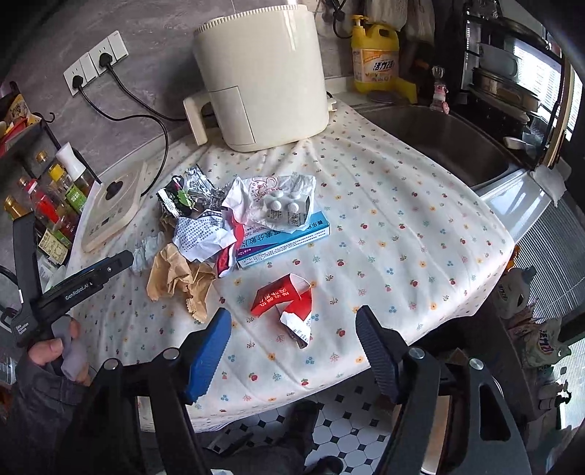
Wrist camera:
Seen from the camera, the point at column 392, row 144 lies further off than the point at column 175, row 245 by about 12 cm.
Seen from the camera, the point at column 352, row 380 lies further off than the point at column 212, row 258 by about 69 cm.
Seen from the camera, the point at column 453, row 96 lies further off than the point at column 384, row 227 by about 15 cm.
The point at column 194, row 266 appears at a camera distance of 22 cm.
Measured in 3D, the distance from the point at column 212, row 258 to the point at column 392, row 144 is 33 cm.
